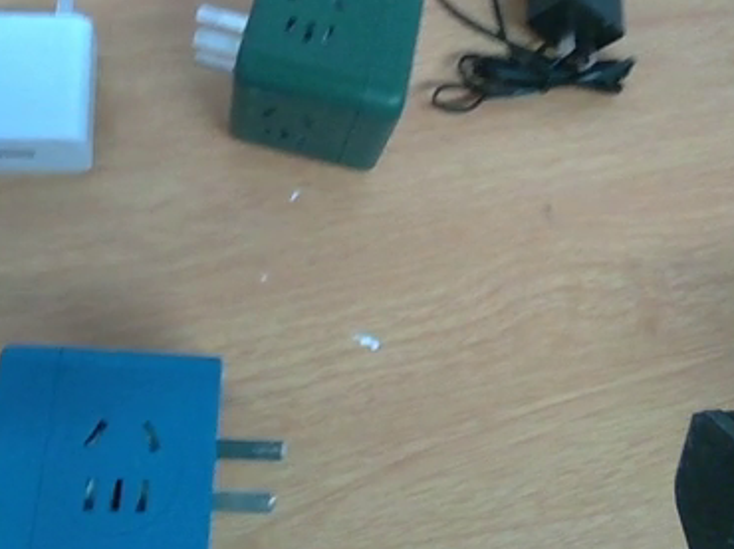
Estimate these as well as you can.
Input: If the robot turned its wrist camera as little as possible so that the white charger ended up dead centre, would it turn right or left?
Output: Left
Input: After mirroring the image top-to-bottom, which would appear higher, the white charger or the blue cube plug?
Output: The blue cube plug
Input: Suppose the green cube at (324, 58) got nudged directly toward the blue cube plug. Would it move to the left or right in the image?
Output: Left
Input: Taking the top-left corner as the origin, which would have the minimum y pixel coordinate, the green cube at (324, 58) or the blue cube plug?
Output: The green cube
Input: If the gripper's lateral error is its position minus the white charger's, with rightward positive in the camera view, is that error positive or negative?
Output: Positive
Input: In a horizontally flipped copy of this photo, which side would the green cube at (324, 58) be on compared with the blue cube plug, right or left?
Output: Left
